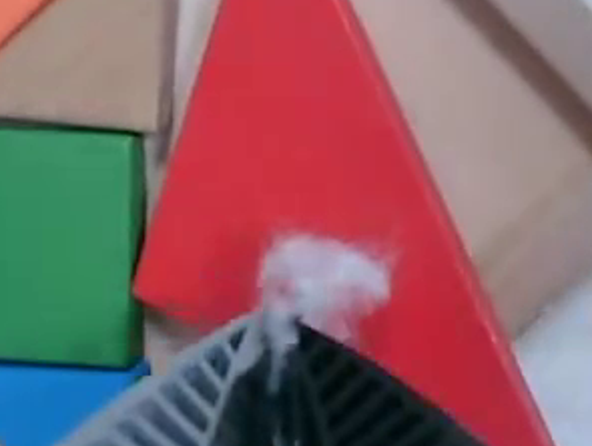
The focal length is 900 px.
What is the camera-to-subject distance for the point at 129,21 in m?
0.14

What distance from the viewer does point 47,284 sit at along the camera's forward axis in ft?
0.47

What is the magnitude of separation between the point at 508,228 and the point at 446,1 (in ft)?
0.12

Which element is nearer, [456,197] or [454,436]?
[454,436]

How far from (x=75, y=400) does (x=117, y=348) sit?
0.01 m

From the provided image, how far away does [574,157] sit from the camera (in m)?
0.13

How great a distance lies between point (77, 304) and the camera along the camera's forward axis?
0.14 meters

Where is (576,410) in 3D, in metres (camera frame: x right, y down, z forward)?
(0.044, 0.029, 0.141)

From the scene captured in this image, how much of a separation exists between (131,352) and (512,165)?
0.07 metres

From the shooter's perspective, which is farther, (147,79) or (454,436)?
(147,79)

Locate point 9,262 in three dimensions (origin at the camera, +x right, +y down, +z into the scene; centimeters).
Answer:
(-4.5, 0.6, 14.5)

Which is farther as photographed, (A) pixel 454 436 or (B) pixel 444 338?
(B) pixel 444 338

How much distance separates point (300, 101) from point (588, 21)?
43mm

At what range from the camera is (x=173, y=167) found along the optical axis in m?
0.14

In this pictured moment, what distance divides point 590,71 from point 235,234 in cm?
5.7

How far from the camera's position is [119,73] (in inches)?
5.51

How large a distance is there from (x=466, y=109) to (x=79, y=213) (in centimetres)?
6.2

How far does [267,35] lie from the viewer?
13.1cm

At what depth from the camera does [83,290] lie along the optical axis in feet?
0.47

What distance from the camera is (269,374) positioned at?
11.7cm

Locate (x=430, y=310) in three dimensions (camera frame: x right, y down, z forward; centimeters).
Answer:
(2.0, 1.3, 13.4)
